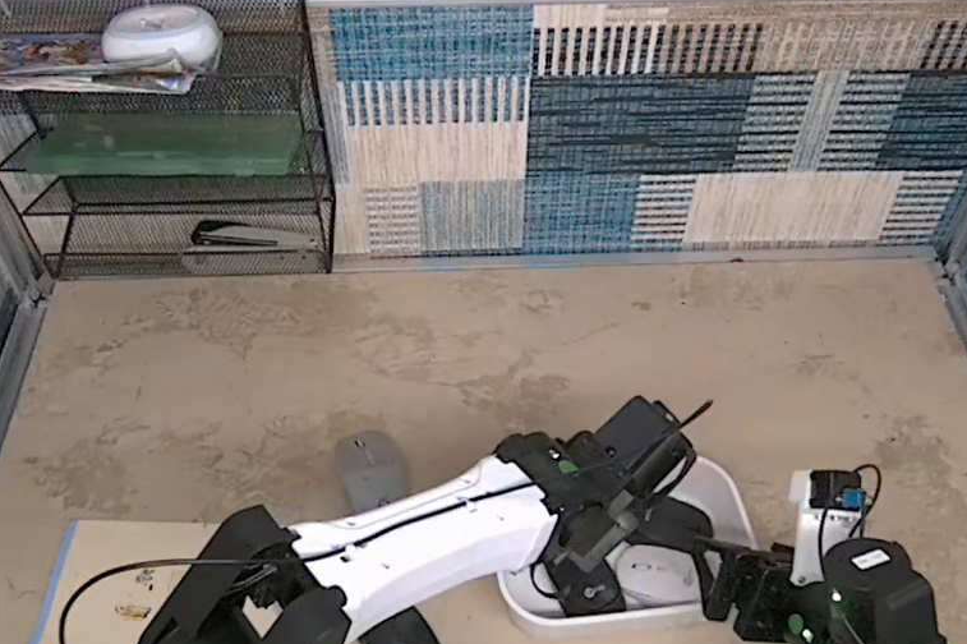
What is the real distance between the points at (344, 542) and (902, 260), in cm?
97.9
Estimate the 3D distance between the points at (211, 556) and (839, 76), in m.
0.89
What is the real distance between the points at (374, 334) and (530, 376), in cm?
19.6
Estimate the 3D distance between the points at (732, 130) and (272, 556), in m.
0.82
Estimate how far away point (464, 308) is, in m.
1.19
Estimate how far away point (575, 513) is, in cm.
64.0
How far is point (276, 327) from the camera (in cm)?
117.2
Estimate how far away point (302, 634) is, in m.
0.49
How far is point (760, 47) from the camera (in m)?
1.05
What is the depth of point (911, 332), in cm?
115.4
